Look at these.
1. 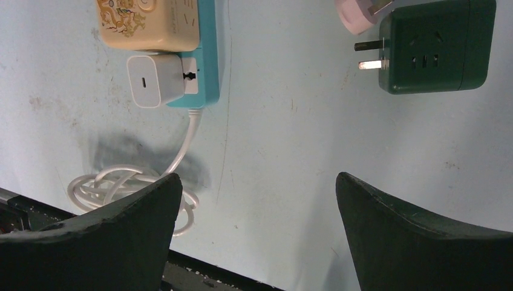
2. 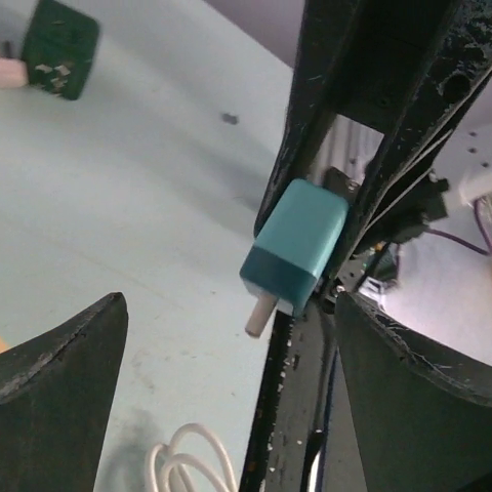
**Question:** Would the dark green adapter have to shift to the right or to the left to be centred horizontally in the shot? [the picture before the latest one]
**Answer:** left

